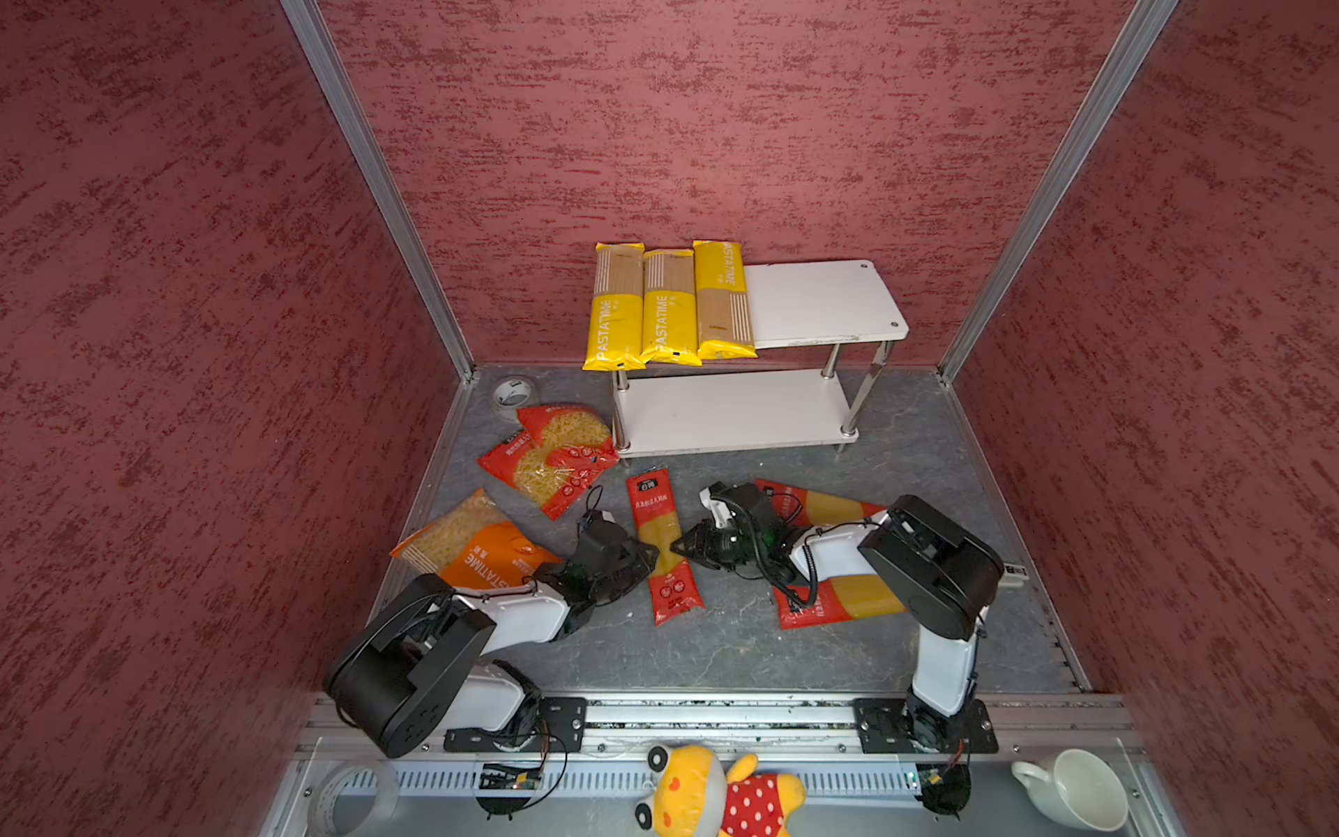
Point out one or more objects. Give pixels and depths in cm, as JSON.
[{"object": "yellow plush toy", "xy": [692, 792], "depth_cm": 64.2}, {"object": "white ceramic cup", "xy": [1077, 789], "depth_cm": 69.9}, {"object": "clear tape roll", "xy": [350, 796], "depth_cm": 70.0}]
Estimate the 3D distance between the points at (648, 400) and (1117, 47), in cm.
95.7
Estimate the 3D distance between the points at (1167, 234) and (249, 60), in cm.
125.4
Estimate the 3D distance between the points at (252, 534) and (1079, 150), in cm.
138.1
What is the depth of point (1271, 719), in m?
0.580
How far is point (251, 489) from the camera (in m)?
0.653
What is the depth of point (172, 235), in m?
0.551
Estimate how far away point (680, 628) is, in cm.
85.2
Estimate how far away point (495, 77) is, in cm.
77.9
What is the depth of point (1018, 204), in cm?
95.4
